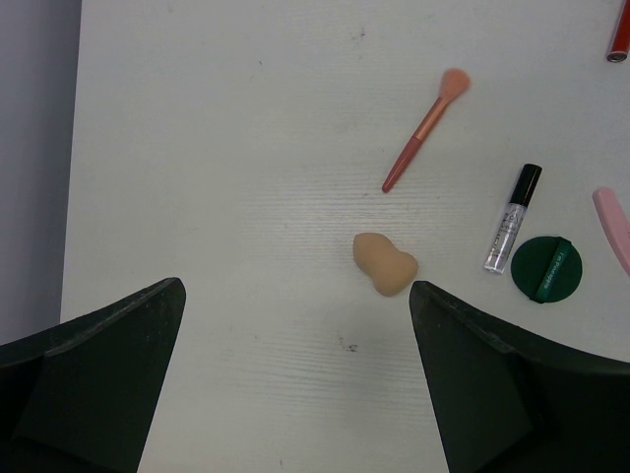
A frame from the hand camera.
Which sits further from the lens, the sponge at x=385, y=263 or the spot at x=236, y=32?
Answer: The spot at x=236, y=32.
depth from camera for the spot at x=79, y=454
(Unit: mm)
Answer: About 84mm.
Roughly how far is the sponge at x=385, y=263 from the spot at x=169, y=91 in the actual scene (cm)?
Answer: About 26.2cm.
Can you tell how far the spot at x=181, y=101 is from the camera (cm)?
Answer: About 36.5cm.
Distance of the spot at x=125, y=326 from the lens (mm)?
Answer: About 104mm.
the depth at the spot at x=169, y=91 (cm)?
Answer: About 36.8cm.
